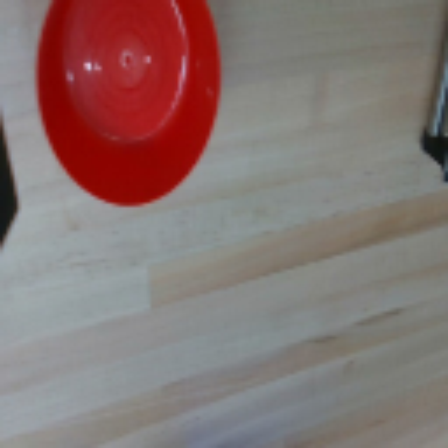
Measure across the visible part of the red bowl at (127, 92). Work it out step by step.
Real size ≈ 11.6 cm
Edges: (40, 103), (215, 103)
Size in pixels = 215 − 40 = 175 px
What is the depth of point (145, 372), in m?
0.421
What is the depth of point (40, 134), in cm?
31.1
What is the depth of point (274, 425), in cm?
52.8
